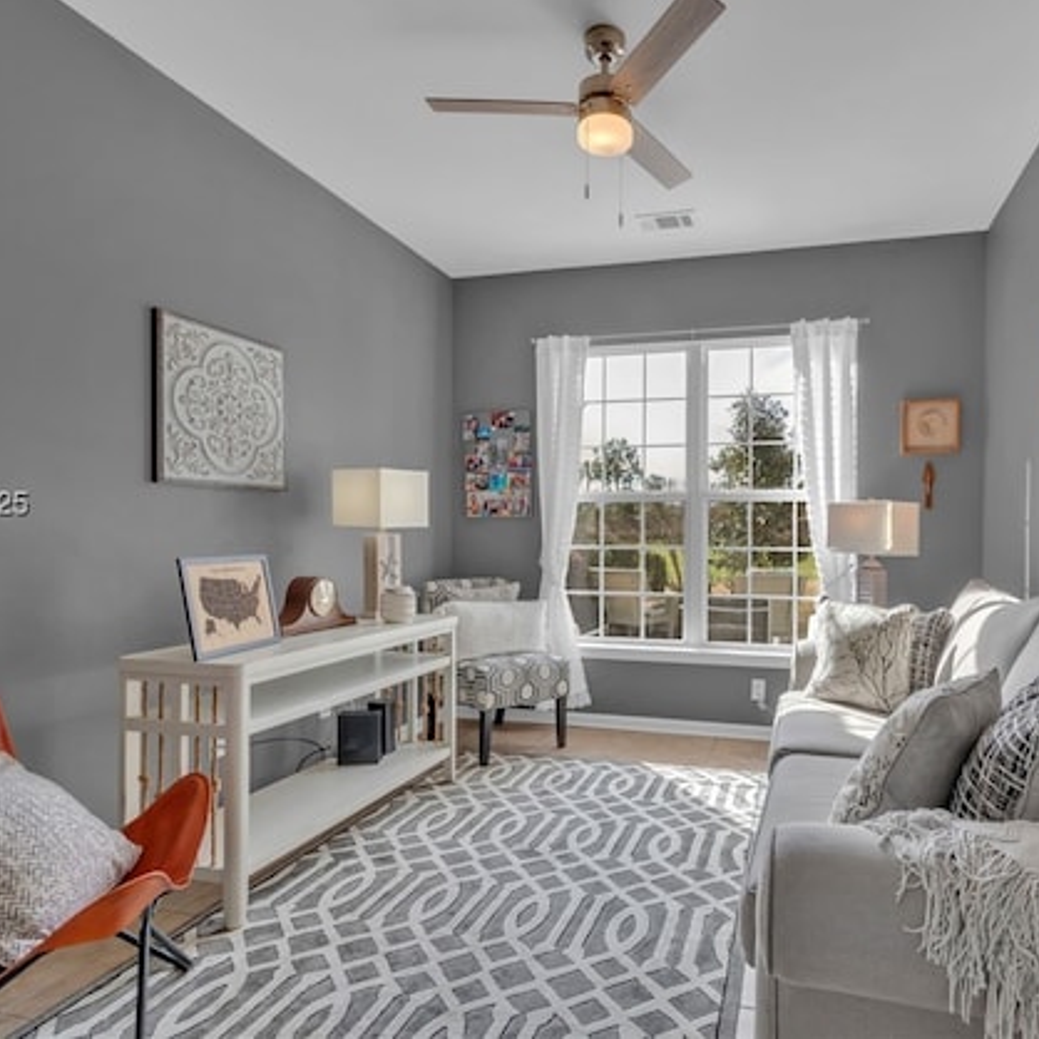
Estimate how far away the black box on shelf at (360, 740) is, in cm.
317.8
